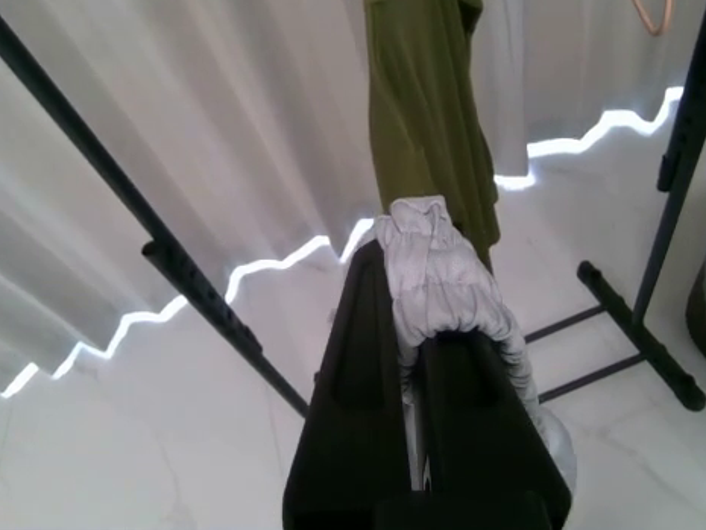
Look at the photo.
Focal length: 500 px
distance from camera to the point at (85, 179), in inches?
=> Approx. 44.0 in.
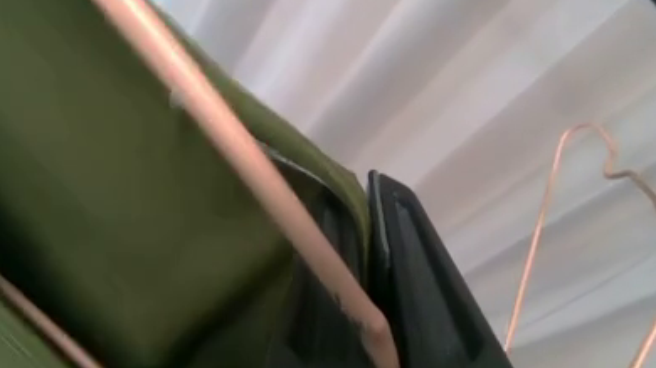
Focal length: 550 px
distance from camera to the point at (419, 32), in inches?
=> Approx. 39.9 in.
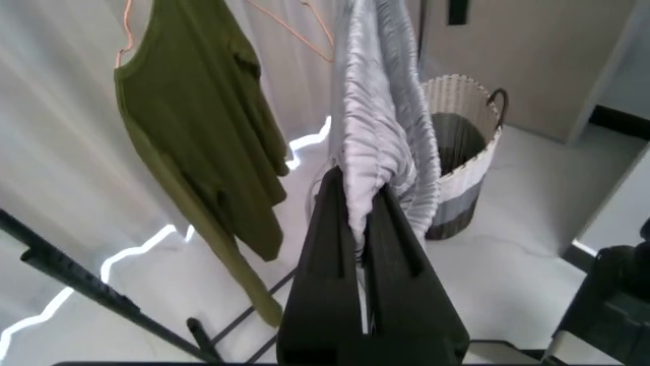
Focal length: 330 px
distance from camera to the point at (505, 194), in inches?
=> Approx. 52.2 in.
